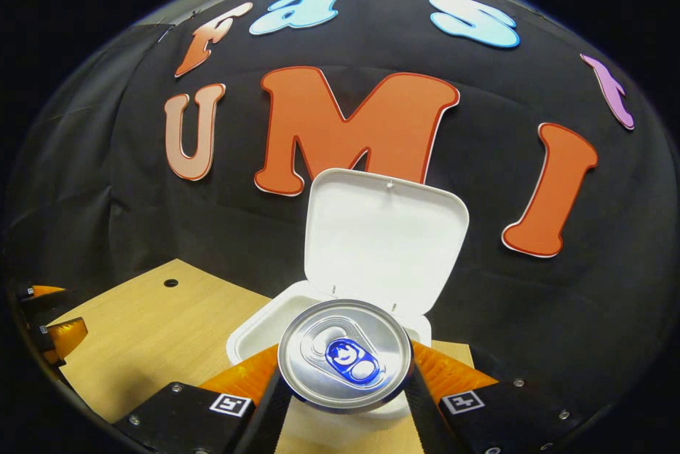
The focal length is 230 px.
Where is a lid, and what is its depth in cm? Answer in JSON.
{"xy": [385, 222], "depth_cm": 27.1}
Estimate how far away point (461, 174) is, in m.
0.33
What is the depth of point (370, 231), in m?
0.28
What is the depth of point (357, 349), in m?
0.11
